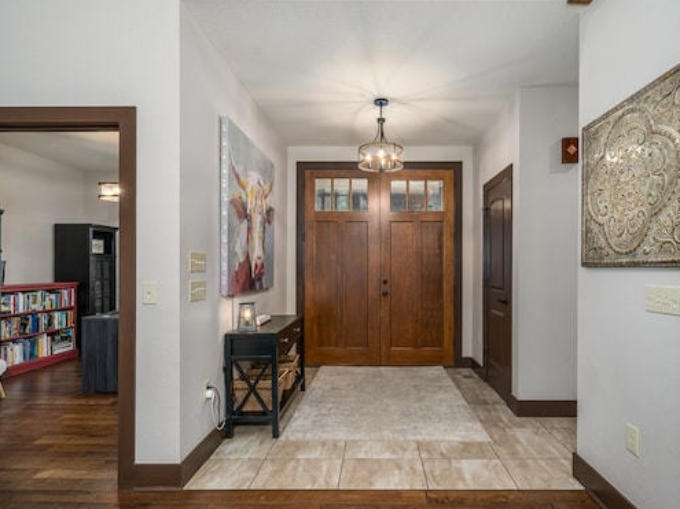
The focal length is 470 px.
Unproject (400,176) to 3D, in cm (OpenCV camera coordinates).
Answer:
(75, -95, 565)

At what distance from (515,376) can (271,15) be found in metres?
3.21

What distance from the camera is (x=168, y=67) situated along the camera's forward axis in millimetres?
2616

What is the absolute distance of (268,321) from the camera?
4.06 metres

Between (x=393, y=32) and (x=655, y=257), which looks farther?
(x=393, y=32)

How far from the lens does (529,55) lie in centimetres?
317

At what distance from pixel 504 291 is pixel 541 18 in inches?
90.1

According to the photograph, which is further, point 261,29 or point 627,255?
point 261,29

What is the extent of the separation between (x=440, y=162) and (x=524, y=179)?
1.99m

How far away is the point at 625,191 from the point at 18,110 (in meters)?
3.12

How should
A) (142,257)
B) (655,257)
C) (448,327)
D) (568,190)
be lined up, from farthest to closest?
(448,327), (568,190), (142,257), (655,257)

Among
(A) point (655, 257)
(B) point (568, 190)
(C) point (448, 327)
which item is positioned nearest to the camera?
(A) point (655, 257)

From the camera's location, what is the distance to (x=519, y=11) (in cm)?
265

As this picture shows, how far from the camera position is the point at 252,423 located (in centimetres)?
330

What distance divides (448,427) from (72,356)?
5294 mm

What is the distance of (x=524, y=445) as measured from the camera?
3.03 m

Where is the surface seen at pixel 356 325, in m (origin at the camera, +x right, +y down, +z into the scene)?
(0.21, 0.87, 5.65)

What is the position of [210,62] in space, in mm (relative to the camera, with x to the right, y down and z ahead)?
(-828, -1243, 3108)

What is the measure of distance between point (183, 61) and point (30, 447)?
2.69 m

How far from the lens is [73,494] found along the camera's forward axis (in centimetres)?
253

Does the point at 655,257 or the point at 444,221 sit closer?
the point at 655,257

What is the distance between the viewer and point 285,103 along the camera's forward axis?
13.9 feet

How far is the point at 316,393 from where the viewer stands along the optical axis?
445 centimetres
